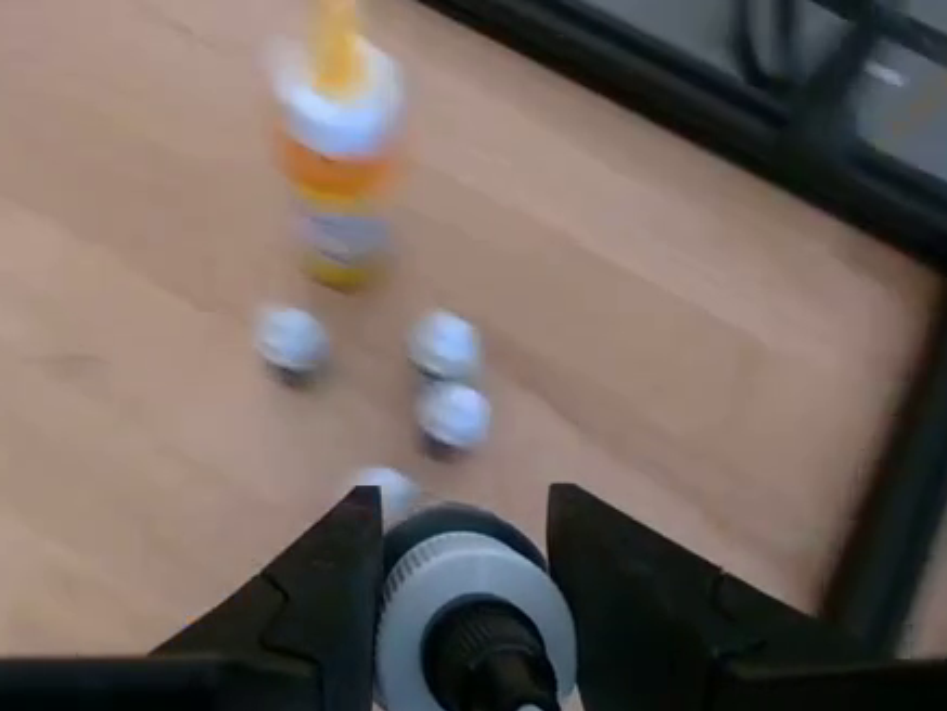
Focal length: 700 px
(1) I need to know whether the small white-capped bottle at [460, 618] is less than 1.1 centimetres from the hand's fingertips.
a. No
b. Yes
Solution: a.
